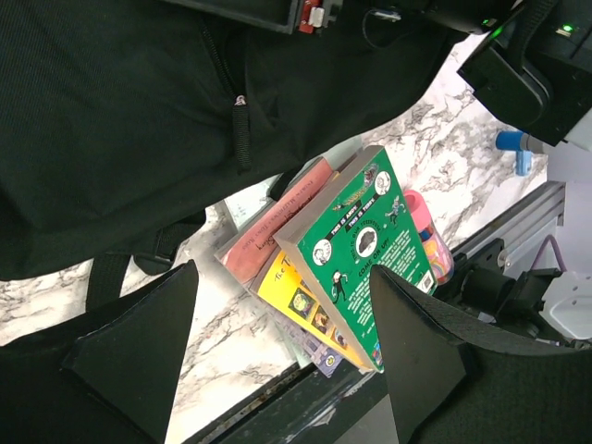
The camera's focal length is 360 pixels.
measured fingertip distance to the bag seen at (130, 112) = 145 mm
